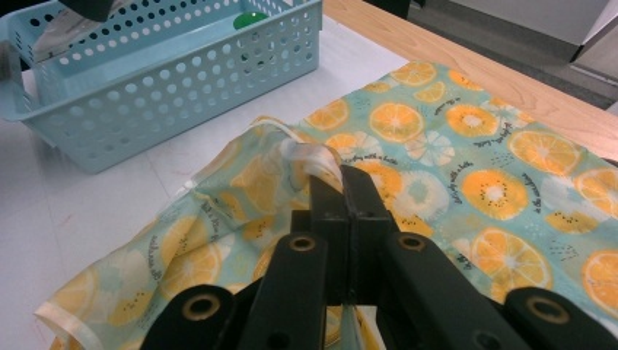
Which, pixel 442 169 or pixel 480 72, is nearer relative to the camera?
pixel 442 169

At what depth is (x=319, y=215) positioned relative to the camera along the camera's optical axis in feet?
0.267

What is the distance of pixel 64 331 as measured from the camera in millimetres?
179

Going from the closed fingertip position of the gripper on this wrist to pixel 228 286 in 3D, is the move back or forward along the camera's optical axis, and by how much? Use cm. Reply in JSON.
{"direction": "forward", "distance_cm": 11.0}

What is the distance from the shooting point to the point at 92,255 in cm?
24.9

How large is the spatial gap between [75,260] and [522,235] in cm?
33.9

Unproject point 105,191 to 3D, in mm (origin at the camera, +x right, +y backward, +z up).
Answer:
(-185, -287, -16)

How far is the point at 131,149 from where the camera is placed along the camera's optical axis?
11.85 inches

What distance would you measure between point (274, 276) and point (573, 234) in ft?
0.831

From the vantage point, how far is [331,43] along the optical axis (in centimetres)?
40.6

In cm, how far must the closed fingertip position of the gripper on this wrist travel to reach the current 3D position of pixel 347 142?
18.8

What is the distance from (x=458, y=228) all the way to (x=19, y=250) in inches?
13.70

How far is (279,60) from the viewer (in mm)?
328

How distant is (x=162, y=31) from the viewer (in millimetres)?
429

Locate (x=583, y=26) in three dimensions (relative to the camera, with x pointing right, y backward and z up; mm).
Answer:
(1066, -1220, 570)

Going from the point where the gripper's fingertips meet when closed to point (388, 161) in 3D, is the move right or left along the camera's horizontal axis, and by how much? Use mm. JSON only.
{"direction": "right", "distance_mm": 61}

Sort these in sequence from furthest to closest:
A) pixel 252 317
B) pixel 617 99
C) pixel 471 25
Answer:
pixel 471 25
pixel 617 99
pixel 252 317

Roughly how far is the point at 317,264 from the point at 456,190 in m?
0.222

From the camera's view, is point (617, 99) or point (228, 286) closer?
point (228, 286)

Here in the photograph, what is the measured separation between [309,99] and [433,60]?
0.178m

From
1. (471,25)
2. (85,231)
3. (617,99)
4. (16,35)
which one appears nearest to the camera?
(85,231)

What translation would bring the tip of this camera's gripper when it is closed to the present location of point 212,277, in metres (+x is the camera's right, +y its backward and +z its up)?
(-0.078, -0.115, -0.068)

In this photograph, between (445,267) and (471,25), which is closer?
(445,267)

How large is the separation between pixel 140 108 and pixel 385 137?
22.1 cm

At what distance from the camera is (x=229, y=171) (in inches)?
8.30

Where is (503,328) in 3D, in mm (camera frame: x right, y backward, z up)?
(30, -48, -24)

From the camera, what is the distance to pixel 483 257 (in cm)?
21.8
